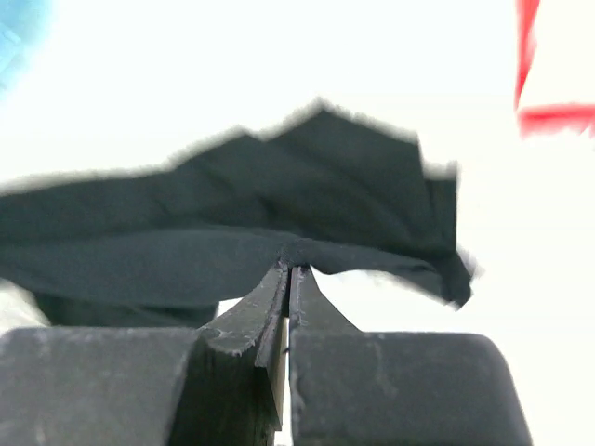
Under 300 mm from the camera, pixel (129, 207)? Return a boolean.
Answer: false
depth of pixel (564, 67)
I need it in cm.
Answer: 30.0 cm
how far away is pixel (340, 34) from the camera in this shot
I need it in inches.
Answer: 15.7 in
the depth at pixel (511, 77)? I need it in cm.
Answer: 35.4 cm
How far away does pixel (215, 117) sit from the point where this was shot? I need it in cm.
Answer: 43.9 cm
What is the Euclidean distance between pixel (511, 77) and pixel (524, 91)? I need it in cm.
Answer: 4.6 cm
